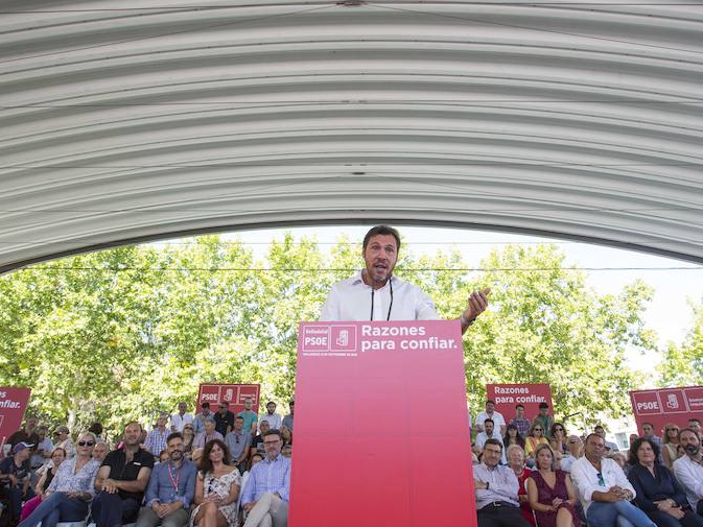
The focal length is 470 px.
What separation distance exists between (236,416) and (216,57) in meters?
7.28

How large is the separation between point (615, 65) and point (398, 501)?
661 centimetres

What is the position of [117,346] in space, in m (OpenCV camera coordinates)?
(-10.86, 3.88, 22.15)

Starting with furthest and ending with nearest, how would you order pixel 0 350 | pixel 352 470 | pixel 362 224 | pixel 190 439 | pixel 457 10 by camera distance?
1. pixel 0 350
2. pixel 362 224
3. pixel 190 439
4. pixel 457 10
5. pixel 352 470

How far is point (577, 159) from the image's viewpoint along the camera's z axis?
804 centimetres

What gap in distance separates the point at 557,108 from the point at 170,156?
6.40 metres

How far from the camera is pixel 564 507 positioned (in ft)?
17.8

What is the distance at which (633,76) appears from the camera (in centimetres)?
622

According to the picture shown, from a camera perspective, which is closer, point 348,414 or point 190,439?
point 348,414

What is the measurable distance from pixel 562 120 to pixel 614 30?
184 cm

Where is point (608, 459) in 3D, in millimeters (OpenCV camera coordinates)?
(3223, 2456, 5833)

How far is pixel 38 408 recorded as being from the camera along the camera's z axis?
22294mm

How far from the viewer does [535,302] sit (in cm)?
2522

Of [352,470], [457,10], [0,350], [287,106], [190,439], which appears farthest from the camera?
[0,350]

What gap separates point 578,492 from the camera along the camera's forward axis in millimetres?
5982

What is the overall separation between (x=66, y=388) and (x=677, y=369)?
3203cm

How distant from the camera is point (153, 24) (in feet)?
18.2

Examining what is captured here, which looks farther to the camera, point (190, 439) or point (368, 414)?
point (190, 439)

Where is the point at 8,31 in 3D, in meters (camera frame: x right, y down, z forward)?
(-3.89, -2.64, 5.38)

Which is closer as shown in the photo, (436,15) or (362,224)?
(436,15)

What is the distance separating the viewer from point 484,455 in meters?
5.92

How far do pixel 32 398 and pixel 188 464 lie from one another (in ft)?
64.3

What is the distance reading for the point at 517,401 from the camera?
12187 mm
